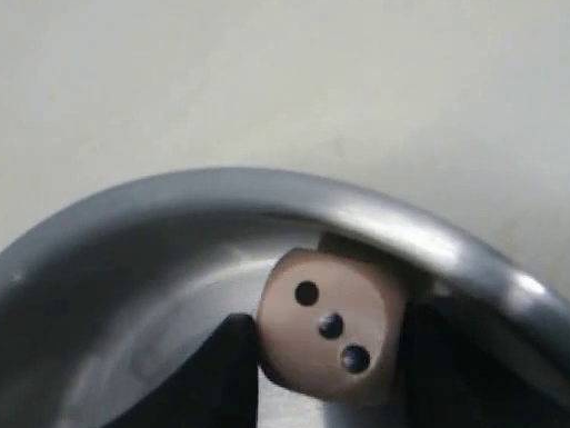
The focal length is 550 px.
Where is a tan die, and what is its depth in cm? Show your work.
Pixel: (330, 310)
Edges: (317, 397), (339, 256)
Size in the image = √((339 - 317)² + (397 - 256)²) = 143 px
True size ≈ 2.8 cm
Distance from the camera = focal length × true size / size in the image = 550 × 2.8 / 143 = 10.8 cm
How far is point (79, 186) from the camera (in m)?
0.168
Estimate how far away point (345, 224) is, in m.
0.096
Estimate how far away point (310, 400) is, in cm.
13.8
